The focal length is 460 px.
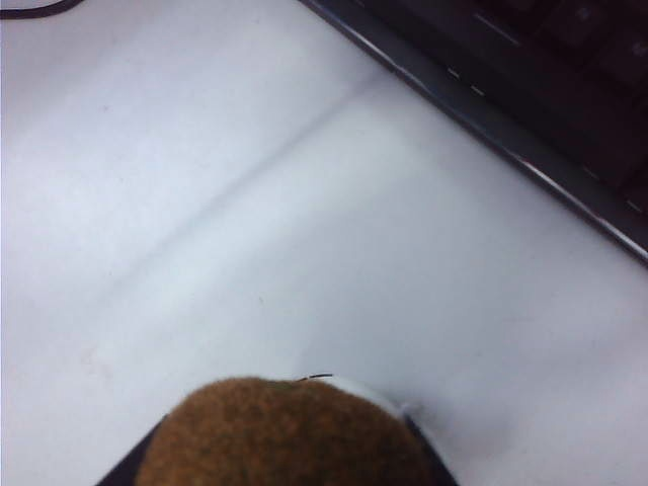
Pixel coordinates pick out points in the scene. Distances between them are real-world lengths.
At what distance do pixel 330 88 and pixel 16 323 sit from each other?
0.168m

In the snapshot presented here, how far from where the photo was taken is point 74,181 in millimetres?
203

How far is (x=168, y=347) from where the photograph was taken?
0.187m

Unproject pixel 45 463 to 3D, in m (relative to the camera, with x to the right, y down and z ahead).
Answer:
(-0.118, 0.092, 0.190)

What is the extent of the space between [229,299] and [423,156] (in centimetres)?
9.5

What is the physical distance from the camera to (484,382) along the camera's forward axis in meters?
0.166

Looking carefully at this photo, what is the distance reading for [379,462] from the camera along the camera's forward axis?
0.220 feet

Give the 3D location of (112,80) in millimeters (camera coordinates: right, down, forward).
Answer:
(-96, -72, 206)

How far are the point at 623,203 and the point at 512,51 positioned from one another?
0.187ft

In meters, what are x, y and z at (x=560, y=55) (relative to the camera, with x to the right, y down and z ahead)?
(0.069, -0.055, 0.138)

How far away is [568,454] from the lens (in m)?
0.159

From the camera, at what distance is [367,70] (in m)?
0.187

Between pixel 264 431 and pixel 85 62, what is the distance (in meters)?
0.206

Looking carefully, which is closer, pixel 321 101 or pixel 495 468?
pixel 495 468

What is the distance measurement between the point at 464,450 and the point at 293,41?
173 millimetres

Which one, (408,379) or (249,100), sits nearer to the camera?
(408,379)

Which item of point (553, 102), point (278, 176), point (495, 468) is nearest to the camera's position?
point (553, 102)

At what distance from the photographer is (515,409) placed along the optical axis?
0.536 feet

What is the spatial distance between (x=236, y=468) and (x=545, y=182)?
0.140 metres

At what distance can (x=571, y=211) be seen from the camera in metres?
0.166

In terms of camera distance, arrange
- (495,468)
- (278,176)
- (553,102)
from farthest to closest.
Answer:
(278,176) > (495,468) > (553,102)

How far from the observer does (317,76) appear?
7.47 inches
